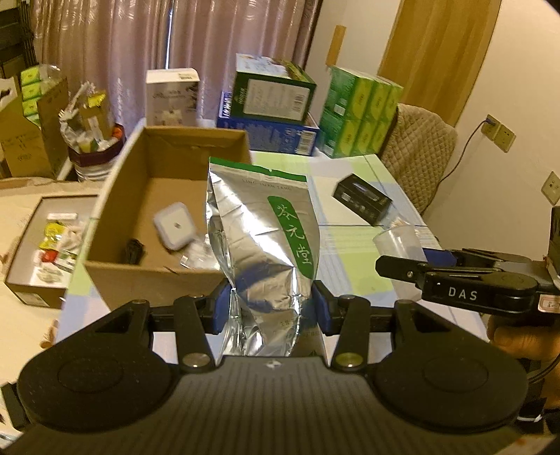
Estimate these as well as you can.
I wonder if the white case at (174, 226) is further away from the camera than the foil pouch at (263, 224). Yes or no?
Yes.
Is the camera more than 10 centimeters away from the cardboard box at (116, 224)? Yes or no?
Yes.
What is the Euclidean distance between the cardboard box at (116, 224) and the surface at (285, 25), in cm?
Around 146.3 centimeters.
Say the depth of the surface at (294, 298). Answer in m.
Around 0.130 meters.
